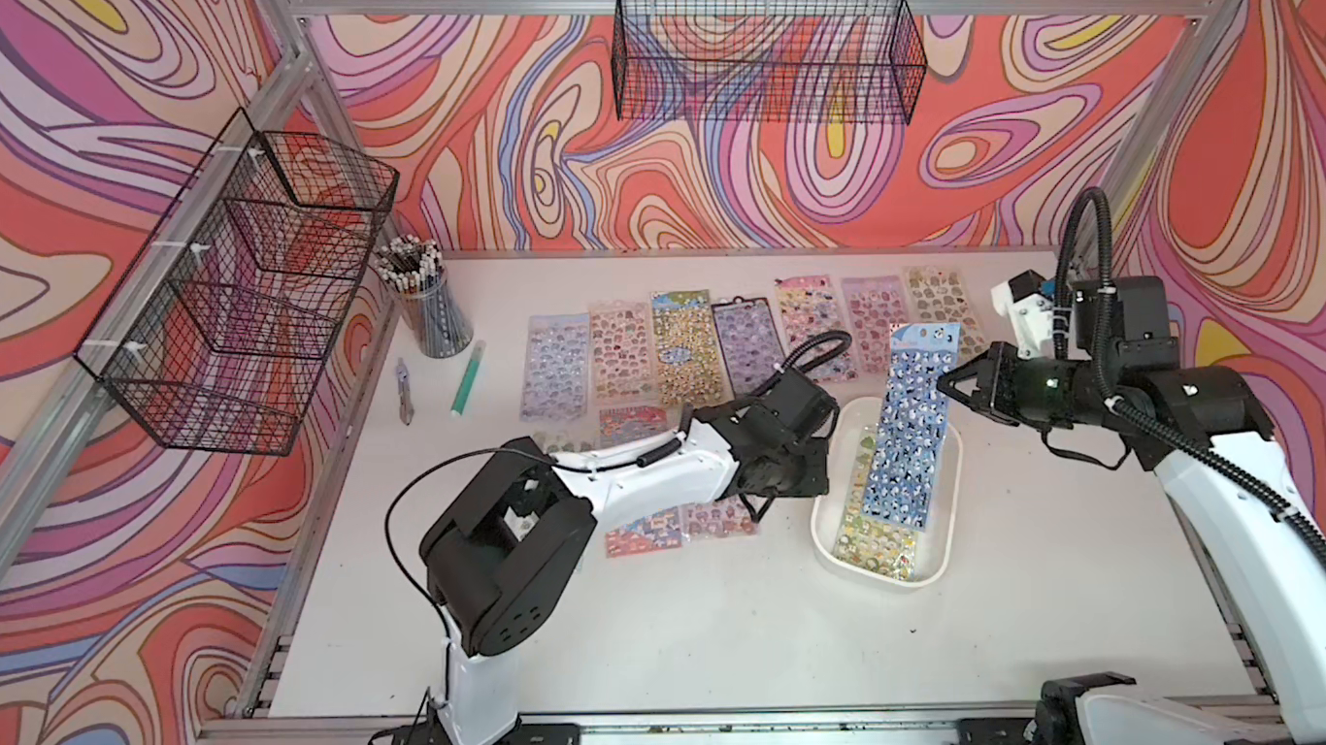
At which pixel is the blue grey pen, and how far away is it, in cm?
(402, 373), 105.4 cm
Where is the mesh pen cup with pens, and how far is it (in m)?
(414, 270), 0.961 m
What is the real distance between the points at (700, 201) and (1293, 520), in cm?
90.0
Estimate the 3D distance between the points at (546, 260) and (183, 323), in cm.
60.1
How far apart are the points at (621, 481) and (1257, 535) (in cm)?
41.9
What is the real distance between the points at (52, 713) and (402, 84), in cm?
79.5
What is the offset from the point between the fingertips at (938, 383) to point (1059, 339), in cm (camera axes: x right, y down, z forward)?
8.5, -4.9, -8.6
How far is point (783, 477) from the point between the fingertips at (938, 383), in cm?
19.0
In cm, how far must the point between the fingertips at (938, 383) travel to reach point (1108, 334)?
20.8
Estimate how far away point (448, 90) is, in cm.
102.9
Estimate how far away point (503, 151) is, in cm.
111.3
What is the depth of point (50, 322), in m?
0.601
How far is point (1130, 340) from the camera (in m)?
0.555
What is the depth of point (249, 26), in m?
0.870
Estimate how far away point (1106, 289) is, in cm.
55.8
